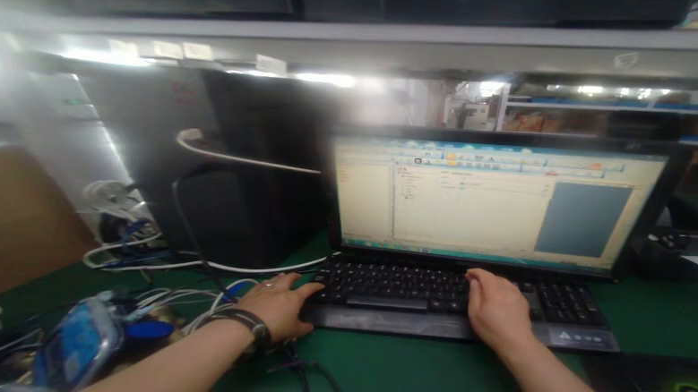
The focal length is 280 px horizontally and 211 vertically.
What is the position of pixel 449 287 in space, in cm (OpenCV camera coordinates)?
(15.2, 18.5, 41.0)

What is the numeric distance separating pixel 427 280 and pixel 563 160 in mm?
307

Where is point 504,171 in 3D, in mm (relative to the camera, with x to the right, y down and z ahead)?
(195, -43, 322)

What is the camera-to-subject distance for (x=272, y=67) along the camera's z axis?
370mm

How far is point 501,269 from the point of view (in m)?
0.41

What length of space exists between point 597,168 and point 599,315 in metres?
0.27

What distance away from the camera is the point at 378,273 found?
0.47 m

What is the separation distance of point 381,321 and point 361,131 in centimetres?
33.9

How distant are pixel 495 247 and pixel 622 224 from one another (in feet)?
0.57

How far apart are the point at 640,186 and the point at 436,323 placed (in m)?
0.35

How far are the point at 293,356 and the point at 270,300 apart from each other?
0.10 metres

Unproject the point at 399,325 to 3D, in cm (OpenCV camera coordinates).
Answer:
(6.9, 23.0, 38.1)

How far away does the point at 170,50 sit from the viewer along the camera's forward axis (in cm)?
40.8

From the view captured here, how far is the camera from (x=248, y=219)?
0.51 metres

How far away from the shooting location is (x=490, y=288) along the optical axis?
1.029 ft

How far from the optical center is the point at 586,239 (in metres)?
0.51

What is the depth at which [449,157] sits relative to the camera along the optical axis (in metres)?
0.34

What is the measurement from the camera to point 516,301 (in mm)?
296
